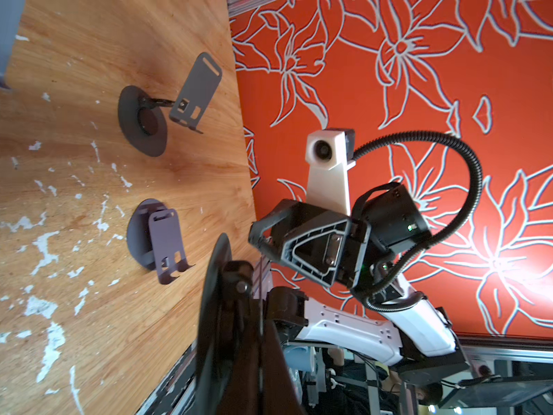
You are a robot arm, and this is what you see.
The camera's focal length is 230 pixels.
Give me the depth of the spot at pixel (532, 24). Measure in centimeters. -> 50.9 cm
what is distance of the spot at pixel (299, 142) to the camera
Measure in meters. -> 0.687 m
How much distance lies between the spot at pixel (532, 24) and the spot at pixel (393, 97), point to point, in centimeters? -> 26.8 cm
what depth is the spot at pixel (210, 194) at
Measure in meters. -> 0.436 m
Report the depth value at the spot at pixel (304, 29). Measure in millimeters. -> 617 mm
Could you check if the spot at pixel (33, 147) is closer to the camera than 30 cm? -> Yep
